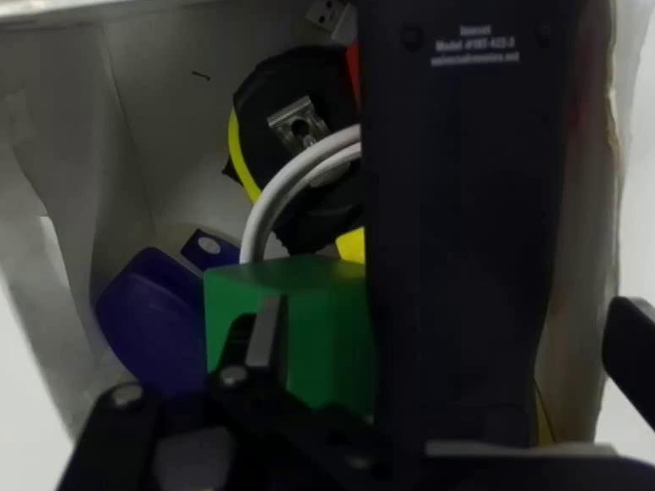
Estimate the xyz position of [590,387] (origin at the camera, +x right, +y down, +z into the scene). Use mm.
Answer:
(81, 44, 179)

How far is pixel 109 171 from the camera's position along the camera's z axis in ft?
0.803

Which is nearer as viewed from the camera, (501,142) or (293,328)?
(501,142)

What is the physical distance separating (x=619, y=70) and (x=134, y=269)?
0.173 metres

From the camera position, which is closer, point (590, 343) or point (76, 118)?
point (590, 343)

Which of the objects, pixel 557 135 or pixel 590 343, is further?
pixel 590 343

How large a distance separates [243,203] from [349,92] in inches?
3.24

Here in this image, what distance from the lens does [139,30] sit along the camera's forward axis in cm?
24.1

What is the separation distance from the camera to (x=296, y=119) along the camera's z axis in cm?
21.4

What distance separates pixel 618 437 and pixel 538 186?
0.703ft

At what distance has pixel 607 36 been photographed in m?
0.135

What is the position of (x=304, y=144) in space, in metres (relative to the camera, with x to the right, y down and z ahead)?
(-0.009, -0.038, 0.217)

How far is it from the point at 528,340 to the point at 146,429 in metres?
0.102

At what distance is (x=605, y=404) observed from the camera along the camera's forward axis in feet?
0.946

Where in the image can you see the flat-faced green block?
(291, 312)

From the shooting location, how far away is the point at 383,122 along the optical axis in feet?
0.464

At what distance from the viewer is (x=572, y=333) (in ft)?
0.613

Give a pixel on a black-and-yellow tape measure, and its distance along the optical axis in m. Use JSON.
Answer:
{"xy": [284, 79], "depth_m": 0.214}

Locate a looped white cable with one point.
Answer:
[296,181]

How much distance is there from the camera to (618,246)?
0.513 ft
